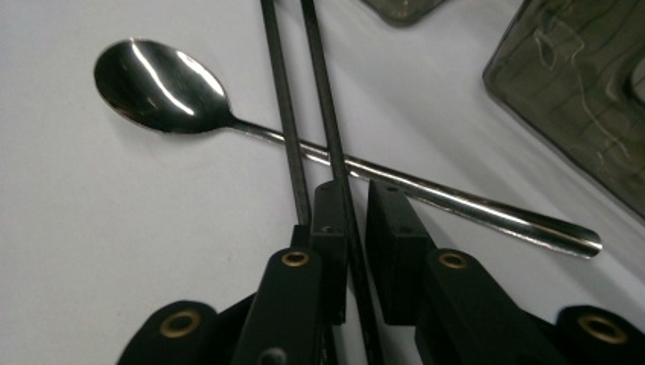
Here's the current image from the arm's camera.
the surface at 123,137 to the surface at 391,329 dist (meters) = 0.124
line length the surface at 396,335 to the surface at 417,265 (meters) = 0.025
farther of the surface at 413,38 and the surface at 396,335 = surface at 413,38
sensor-to-surface at 120,177 distance (meters) = 0.127
the surface at 417,265 distance from viewpoint (meters) = 0.071
distance from camera to the surface at 306,99 (meters) = 0.134
depth order the surface at 123,137 vs the surface at 391,329 - farther = surface at 123,137
